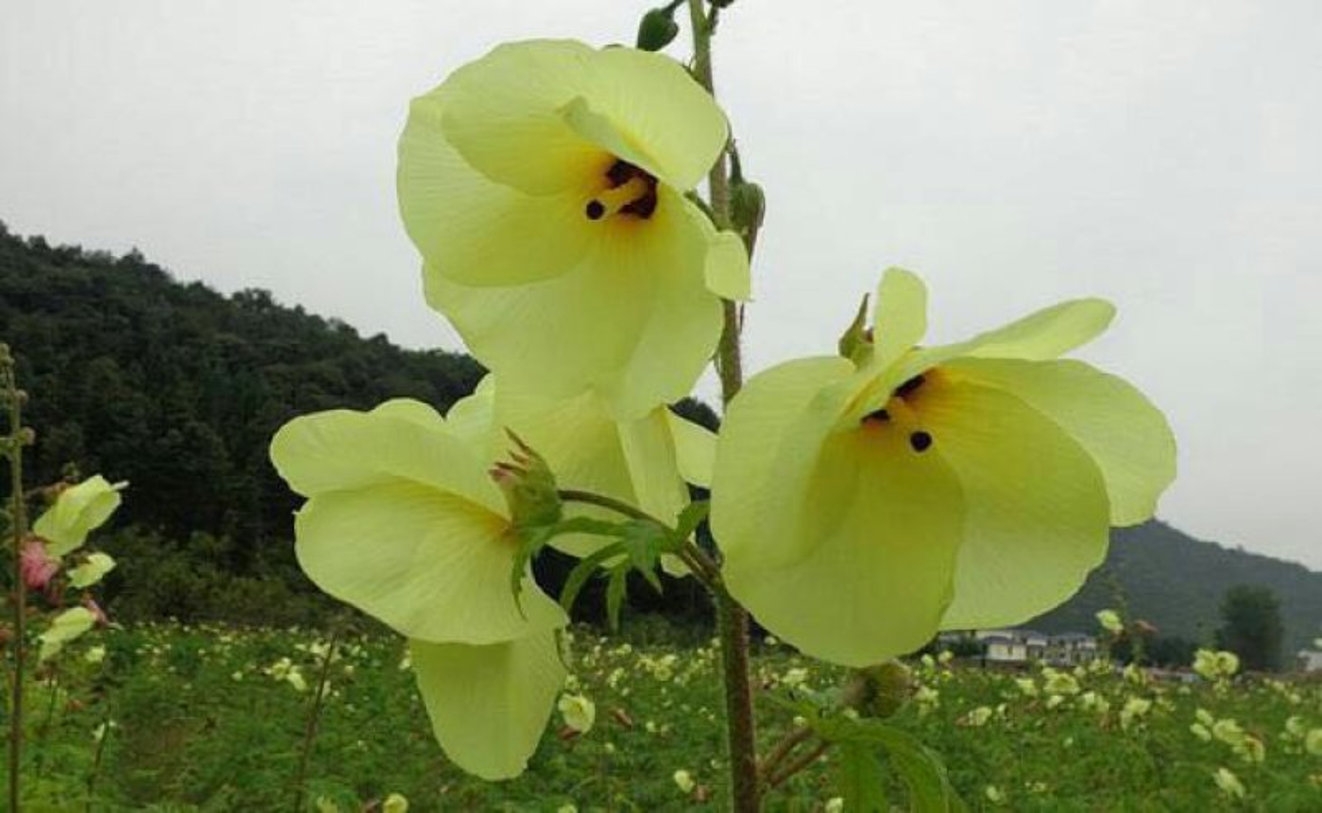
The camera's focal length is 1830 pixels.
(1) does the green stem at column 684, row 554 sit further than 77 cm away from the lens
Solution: no
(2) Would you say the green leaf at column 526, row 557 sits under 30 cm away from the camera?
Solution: no
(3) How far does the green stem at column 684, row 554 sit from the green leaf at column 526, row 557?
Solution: That's roughly 4.6 cm.
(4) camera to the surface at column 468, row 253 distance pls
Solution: It's roughly 54.8 cm from the lens.
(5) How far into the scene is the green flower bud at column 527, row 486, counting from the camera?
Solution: About 54.3 cm from the camera.
